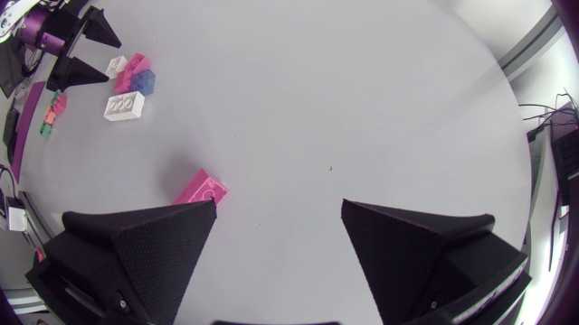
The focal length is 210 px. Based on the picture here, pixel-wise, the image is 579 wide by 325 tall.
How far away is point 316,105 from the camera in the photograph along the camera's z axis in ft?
0.754

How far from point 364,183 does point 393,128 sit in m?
0.080

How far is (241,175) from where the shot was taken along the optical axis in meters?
0.210

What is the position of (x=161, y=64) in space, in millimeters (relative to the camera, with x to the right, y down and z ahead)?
(-180, -131, 250)

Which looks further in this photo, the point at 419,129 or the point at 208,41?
the point at 208,41

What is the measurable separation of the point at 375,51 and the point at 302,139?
0.596ft

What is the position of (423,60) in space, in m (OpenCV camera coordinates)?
(0.233, -0.150, 0.255)

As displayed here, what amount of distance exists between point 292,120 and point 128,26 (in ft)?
1.362

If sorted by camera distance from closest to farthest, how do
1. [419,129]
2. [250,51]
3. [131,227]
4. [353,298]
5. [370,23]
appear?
[131,227] < [353,298] < [419,129] < [250,51] < [370,23]

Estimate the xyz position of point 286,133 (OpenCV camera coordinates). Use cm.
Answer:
(0.5, -2.0, 22.1)

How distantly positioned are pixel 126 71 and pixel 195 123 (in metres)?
0.146

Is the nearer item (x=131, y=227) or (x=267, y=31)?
(x=131, y=227)

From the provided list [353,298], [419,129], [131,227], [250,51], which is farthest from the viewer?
[250,51]

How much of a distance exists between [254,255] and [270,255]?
0.017m

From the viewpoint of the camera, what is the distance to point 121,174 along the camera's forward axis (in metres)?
0.209

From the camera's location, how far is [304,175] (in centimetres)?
21.0

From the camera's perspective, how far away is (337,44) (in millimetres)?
255

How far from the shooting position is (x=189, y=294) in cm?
17.6

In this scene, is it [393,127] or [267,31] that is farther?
[267,31]

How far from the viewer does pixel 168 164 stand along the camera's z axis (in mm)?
213

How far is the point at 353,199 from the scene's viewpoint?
20.4 centimetres

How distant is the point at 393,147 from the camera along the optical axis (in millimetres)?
218

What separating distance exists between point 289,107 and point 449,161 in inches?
9.03
